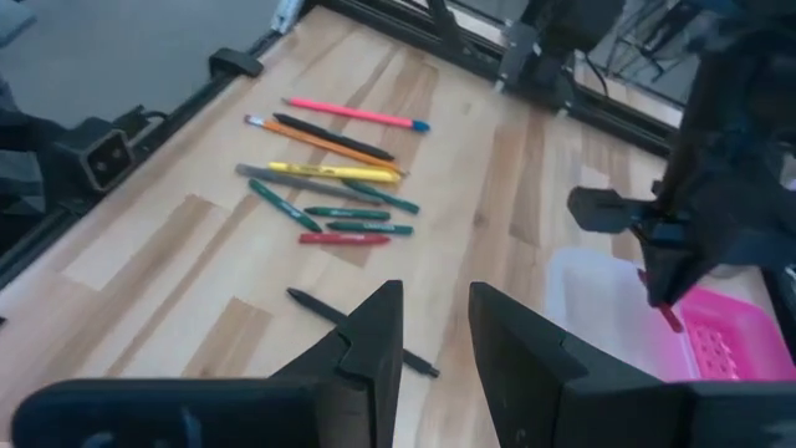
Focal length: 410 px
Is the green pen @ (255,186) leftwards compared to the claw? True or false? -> true
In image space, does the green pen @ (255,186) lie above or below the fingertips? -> The green pen @ (255,186) appears above the fingertips in the frame.
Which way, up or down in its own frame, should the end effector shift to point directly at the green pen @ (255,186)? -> In the gripper's frame, pointing straight at the green pen @ (255,186) requires the gripper to move down.
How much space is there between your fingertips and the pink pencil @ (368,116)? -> The gap is 42.1 centimetres.
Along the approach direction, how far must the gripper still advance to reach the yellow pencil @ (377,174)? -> Around 33.4 centimetres to go.
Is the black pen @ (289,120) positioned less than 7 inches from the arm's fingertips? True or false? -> false
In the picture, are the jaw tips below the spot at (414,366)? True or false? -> False.
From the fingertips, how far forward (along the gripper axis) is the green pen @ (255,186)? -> 28.7 centimetres from the fingertips.
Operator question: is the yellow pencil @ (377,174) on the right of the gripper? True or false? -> false
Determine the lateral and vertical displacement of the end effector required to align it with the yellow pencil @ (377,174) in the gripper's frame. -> You'd move 3.5 centimetres to the left and 4.6 centimetres down.
